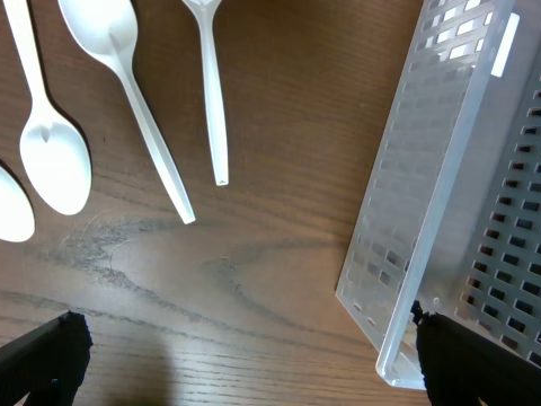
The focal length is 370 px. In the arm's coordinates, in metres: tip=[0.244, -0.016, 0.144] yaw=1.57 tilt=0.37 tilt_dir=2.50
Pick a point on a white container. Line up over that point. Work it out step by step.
White container: at (480, 230)
Spot straight below the gripper: (195, 216)
Offset right in the image ≈ 0.224 m
Offset up in the image ≈ -0.018 m
Image right, in the arm's axes = (cos(yaw), sin(yaw)) = (cos(1.57), sin(1.57)) = (0.001, 1.000)
Image up, in the arm's axes = (-sin(yaw), cos(yaw)) = (-1.000, 0.001)
Move = offset right × image right + offset up × image up = 0.224 × (0.001, 1.000) + (-0.018) × (-1.000, 0.001) = (0.018, 0.224) m
Target = tip + move = (0.244, -0.016) + (0.018, 0.224) = (0.262, 0.208) m
Distance to move = √(0.018² + 0.224²) = 0.225 m
Lined up before the move (within 0.02 m)? 0.225 ≥ 0.02, so no
